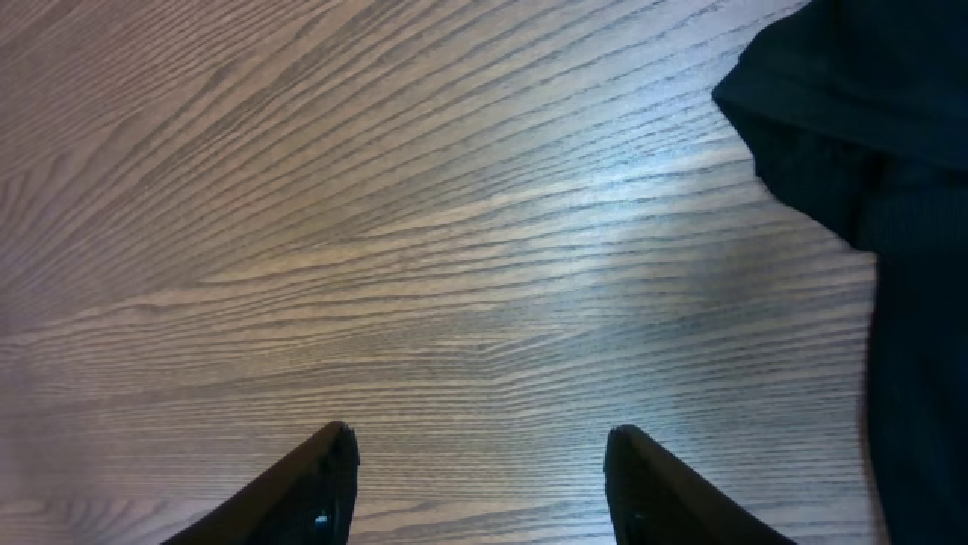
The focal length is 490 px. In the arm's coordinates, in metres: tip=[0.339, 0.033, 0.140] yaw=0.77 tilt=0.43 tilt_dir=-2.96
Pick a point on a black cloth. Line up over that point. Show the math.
Black cloth: pixel (841, 96)
Going straight down, the gripper lands at: (595, 287)
Offset right in the image ≈ 0.084 m
Offset up in the image ≈ 0.079 m
Image right, in the arm's axes = (cos(yaw), sin(yaw)) = (cos(0.77), sin(0.77)) = (0.718, 0.696)
Image up, in the arm's axes = (-sin(yaw), cos(yaw)) = (-0.696, 0.718)
Move = offset right × image right + offset up × image up = 0.084 × (0.718, 0.696) + 0.079 × (-0.696, 0.718) = (0.005, 0.115) m
Goal = tip + move = (0.339, 0.033) + (0.005, 0.115) = (0.344, 0.148) m
Distance to move = √(0.005² + 0.115²) = 0.115 m
Lined up to begin with (within 0.02 m)? 0.115 ≥ 0.02, so no
